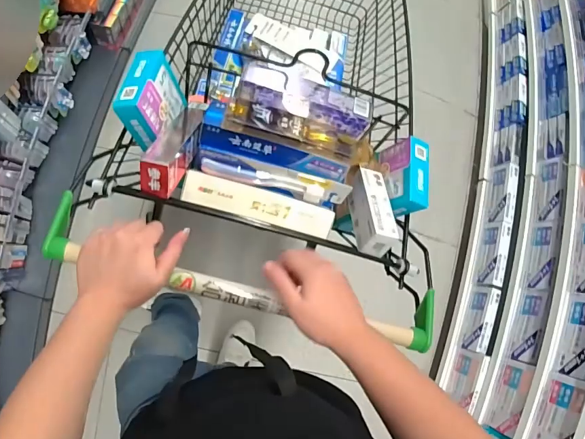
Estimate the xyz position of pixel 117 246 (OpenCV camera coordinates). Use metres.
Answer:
(-0.190, 0.025, 0.426)

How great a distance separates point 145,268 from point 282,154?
266 millimetres

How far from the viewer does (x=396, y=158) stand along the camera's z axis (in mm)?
661

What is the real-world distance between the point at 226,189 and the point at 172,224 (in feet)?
2.361

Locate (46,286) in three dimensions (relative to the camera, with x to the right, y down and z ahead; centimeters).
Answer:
(-79.1, 18.7, 116.5)

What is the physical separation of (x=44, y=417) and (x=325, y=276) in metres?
0.325

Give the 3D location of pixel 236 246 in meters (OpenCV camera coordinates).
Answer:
(-0.177, 0.083, 1.305)

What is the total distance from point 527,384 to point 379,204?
90.0 centimetres

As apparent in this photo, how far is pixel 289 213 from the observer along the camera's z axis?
0.620 meters

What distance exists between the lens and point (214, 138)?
1.951 feet

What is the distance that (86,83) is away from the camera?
4.122 feet

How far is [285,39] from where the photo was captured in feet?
3.282

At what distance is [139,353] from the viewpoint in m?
0.744

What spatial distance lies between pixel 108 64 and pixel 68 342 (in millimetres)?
1239

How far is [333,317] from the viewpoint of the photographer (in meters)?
0.451

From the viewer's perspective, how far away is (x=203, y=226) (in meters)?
1.282

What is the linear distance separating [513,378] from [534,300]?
26.0cm

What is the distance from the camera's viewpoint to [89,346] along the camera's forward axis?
1.230 feet
